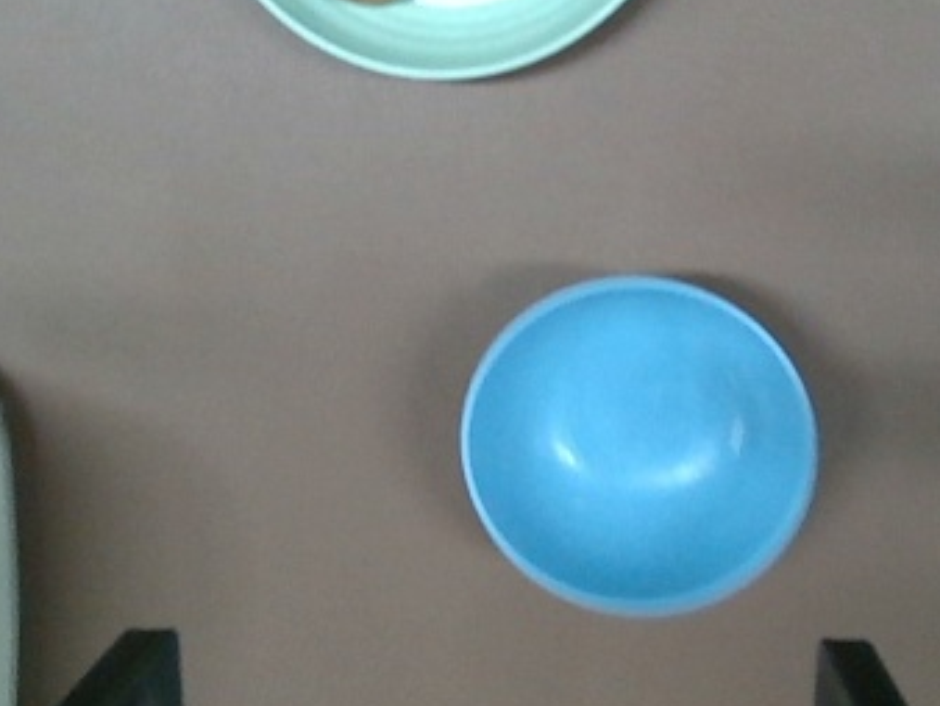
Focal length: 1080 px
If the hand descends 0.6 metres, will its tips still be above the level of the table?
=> nope
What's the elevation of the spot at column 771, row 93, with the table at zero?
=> 0.000 metres
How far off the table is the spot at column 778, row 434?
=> 0.028 metres
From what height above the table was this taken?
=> 0.449 metres
